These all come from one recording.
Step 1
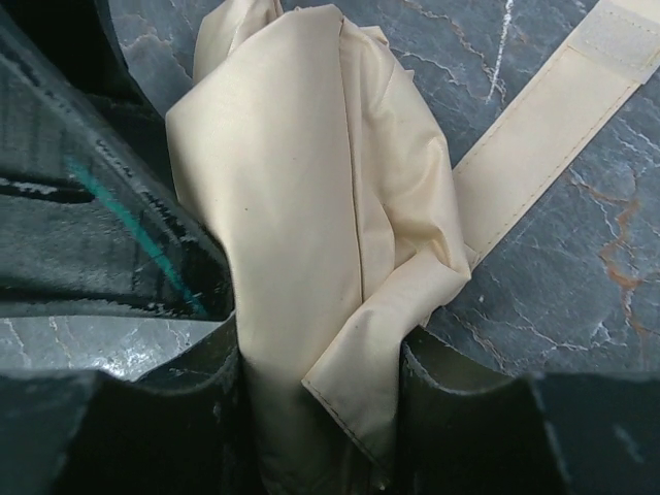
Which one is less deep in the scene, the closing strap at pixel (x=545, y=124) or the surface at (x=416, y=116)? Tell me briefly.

The surface at (x=416, y=116) is the nearer one.

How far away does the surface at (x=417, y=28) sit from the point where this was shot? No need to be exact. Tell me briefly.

Maybe 17 centimetres.

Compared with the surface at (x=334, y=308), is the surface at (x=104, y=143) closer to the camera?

yes

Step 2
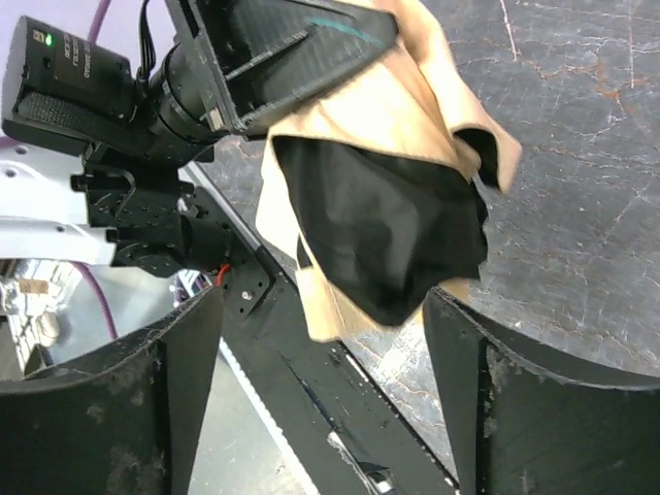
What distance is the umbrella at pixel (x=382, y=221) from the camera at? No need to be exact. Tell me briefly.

Looks like 16 centimetres.

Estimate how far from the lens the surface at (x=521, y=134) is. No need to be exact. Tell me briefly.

The depth is 33 centimetres.

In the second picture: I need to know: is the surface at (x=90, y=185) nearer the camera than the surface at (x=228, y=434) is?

yes

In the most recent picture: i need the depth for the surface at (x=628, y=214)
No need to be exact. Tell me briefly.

Somewhere near 28 centimetres.

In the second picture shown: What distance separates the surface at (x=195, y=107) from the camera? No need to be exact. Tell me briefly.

The depth is 23 centimetres.

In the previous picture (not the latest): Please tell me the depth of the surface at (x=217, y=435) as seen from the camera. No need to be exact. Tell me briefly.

It's 6 centimetres away.

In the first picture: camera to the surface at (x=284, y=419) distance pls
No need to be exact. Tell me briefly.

10 centimetres.

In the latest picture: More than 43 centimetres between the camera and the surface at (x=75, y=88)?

no

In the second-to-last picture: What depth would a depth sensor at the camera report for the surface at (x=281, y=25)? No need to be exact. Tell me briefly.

It's about 10 centimetres away.

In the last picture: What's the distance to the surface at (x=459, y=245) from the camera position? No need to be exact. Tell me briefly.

17 centimetres.

